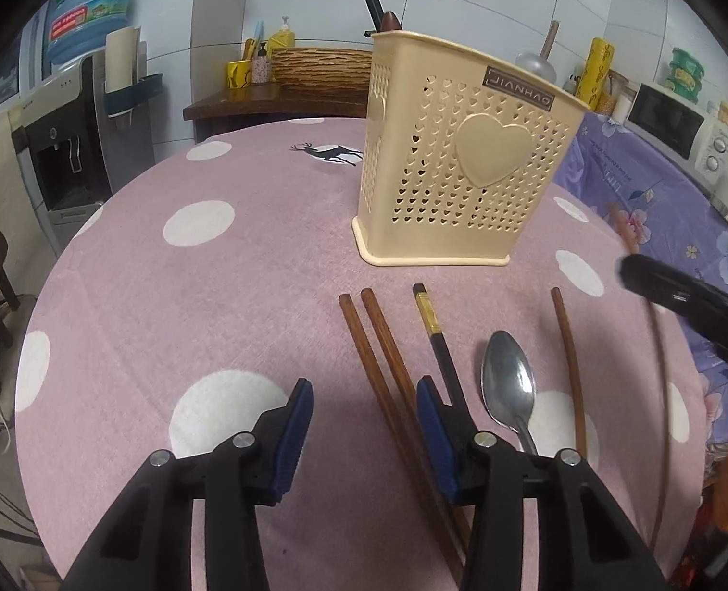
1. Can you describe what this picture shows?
Black gripper fingers reach over a pink table with white spots, where several chopsticks and a metal spoon lie in front of a cream holder, with kitchen items in the background.
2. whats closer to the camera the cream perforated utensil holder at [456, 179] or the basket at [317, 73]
cream perforated utensil holder
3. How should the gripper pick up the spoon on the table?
Close the fingers across the sides of its narrow handle and lift gently, keeping clear of the chopsticks beside it.
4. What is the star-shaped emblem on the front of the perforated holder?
The emblem on the front of the holder is a heart, not a star.
